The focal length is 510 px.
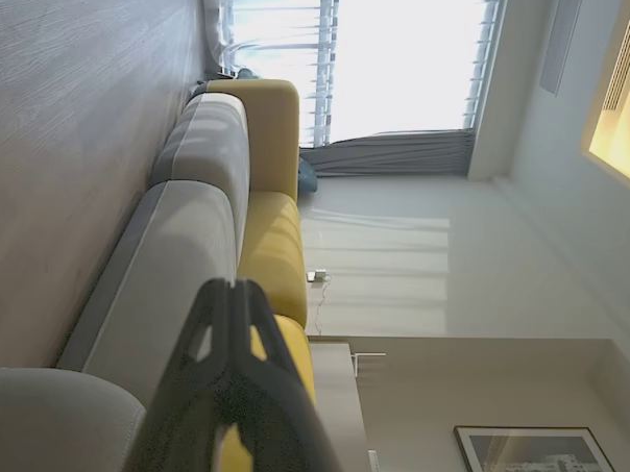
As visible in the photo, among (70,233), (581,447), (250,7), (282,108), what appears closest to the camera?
(70,233)

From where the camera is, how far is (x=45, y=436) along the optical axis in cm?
55.5

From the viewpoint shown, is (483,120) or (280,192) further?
(483,120)

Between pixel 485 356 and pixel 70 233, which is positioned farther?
pixel 485 356

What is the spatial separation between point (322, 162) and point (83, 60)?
3.094 meters

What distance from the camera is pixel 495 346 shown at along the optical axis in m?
2.672

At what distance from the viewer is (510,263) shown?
129.65 inches

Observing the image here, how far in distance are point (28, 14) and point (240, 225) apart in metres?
1.255

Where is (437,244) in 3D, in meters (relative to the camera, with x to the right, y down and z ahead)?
(0.763, 0.054, 3.398)

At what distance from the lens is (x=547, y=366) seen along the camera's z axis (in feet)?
9.125

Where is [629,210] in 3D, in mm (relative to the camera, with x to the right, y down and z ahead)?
(1717, -138, 3048)

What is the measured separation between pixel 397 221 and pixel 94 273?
258.9 cm

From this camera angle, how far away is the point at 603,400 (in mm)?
2761

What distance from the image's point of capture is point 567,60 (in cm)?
368.9

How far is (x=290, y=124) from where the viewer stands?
3.077 metres

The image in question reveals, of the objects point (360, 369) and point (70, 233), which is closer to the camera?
point (70, 233)

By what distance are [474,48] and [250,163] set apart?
2.067 meters

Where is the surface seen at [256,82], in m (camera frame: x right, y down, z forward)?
(-0.350, -0.902, 2.997)

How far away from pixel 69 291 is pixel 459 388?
2.101 m

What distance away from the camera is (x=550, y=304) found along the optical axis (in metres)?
2.937

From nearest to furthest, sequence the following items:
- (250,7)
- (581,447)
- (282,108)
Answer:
1. (581,447)
2. (282,108)
3. (250,7)

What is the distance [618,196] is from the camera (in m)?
3.137

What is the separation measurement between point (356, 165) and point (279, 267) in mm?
2130
